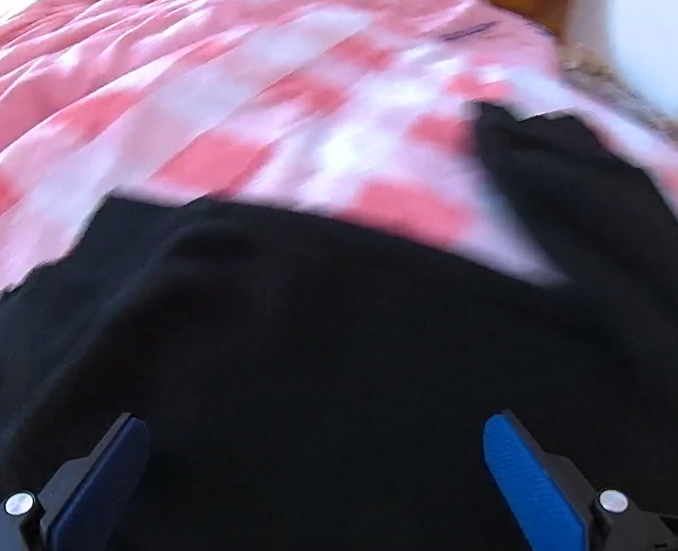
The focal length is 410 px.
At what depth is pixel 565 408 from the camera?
134 mm

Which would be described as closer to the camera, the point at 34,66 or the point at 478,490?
the point at 478,490

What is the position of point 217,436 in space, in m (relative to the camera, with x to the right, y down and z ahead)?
(-0.037, 0.049, 0.116)

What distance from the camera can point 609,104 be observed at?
40.14 inches

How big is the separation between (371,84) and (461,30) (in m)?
0.695

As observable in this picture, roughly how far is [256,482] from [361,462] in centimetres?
3.3

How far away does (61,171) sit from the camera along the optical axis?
197 millimetres

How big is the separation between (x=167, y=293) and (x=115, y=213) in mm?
78

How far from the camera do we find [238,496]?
4.19 inches

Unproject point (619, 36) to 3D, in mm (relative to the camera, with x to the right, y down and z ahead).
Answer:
(1094, -946, 1115)

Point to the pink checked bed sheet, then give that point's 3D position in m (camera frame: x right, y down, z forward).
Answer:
(251, 129), at (-0.054, -0.092, 0.244)

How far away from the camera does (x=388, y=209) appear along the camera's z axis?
0.198 metres

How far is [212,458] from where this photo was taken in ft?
0.366

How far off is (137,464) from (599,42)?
181.8 cm

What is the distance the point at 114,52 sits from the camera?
1.194 ft

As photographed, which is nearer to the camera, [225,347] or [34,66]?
[225,347]

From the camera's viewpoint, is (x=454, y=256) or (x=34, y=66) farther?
(x=34, y=66)

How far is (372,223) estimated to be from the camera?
0.622 feet
